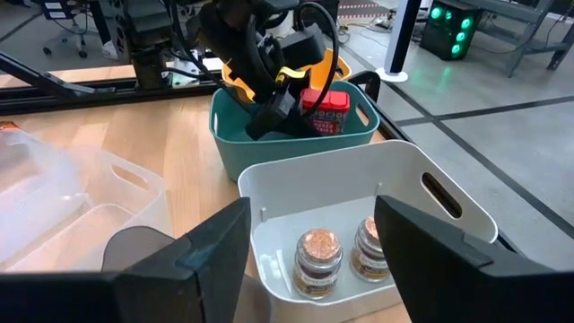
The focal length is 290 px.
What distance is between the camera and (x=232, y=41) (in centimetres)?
33.0

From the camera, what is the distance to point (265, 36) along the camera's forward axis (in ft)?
1.112

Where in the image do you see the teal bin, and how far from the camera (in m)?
(270, 144), 0.322 m

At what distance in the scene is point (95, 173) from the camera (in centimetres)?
33.1

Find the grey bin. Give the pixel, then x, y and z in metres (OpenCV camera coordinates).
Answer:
[395,180], at (0.129, 0.022, 0.339)

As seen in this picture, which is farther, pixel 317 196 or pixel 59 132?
pixel 59 132

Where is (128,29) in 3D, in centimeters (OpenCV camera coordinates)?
(-24.7, -21.0, 45.5)

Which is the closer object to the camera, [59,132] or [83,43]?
[59,132]

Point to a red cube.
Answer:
(325, 110)

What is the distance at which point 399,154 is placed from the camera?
0.322 metres

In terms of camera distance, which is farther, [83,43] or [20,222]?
[83,43]

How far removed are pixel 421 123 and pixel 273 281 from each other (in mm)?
2039

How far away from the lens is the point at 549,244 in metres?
1.293

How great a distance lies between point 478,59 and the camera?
2.998m

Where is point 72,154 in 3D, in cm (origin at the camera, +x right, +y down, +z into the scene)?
(-24.8, -0.8, 33.4)

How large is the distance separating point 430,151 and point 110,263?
1891 millimetres

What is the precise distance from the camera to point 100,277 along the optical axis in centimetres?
3.5

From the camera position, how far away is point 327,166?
1.025ft

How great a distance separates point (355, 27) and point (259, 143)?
382.0 centimetres

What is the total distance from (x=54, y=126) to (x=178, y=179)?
270mm
